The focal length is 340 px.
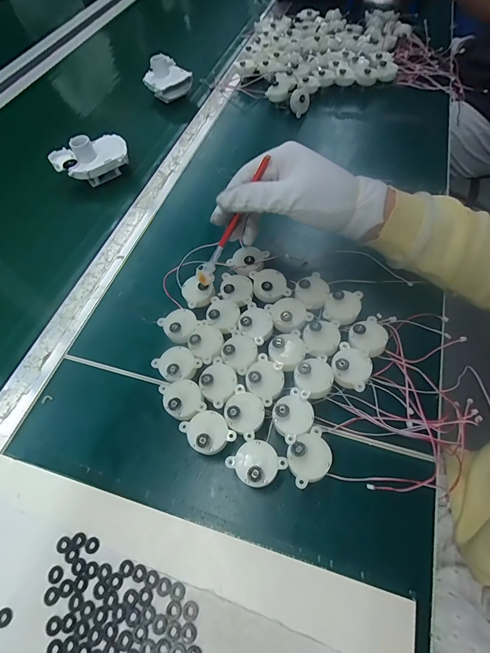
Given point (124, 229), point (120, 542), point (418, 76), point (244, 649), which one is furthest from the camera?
point (418, 76)

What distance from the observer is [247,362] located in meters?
0.29

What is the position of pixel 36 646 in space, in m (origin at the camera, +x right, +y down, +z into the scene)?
(-0.138, 0.211, 0.226)

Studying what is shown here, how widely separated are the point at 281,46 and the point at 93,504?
2.403ft

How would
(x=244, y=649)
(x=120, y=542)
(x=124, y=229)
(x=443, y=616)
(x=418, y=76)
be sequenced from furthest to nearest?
1. (x=418, y=76)
2. (x=124, y=229)
3. (x=443, y=616)
4. (x=120, y=542)
5. (x=244, y=649)

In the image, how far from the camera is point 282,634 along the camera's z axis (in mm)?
218

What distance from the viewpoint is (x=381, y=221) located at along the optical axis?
0.958 ft

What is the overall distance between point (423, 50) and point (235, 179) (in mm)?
538

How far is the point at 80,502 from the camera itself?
0.27 meters

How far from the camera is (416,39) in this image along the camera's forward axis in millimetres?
567

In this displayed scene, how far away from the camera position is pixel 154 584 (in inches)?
9.39

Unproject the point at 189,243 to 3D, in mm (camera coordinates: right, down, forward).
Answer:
(-65, -98, 406)

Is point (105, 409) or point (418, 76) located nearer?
point (105, 409)

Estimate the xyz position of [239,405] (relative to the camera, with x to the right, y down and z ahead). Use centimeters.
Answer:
(-0.4, 6.4, 27.7)

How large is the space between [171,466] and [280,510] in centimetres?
9.4

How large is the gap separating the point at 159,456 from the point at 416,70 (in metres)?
0.68

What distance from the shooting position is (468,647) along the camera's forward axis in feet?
0.92

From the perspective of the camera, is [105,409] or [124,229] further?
[124,229]

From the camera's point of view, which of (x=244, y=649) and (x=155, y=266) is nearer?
(x=244, y=649)

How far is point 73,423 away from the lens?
0.31 m

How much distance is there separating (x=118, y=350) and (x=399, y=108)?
523 mm

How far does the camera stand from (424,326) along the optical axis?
12.57 inches

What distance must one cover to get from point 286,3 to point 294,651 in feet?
3.50
